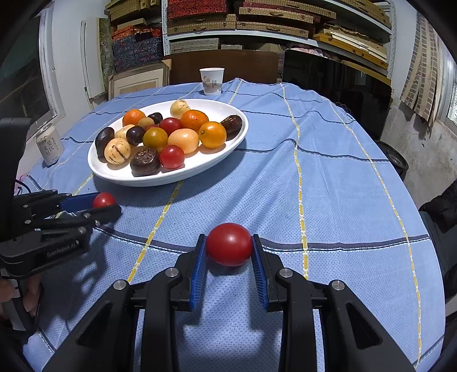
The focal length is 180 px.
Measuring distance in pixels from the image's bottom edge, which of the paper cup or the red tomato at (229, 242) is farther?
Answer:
the paper cup
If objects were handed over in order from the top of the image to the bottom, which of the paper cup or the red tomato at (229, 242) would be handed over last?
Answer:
the red tomato
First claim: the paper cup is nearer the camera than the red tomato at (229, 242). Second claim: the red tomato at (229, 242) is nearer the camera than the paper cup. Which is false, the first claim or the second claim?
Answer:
the first claim
